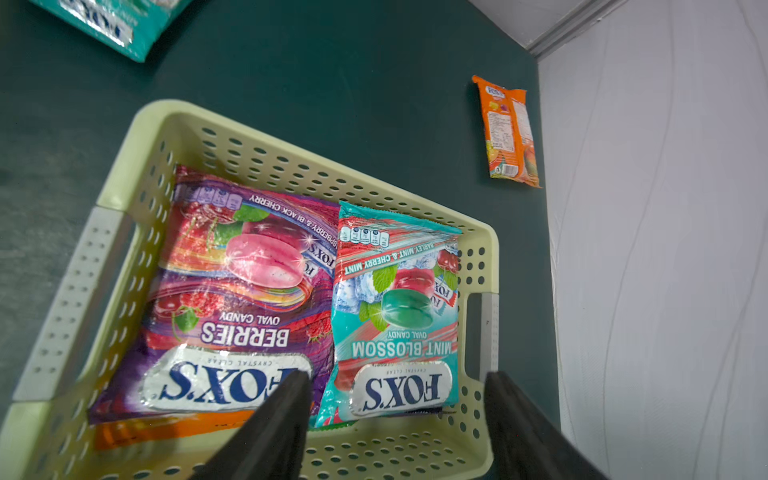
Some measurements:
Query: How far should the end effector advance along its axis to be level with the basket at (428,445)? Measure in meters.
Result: 0.086 meters.
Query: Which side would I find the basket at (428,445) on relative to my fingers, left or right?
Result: Right.
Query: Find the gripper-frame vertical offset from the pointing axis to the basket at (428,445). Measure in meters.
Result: Down by 0.202 meters.
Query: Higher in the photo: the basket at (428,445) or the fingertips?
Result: The fingertips.
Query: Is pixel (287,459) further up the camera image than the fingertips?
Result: No.
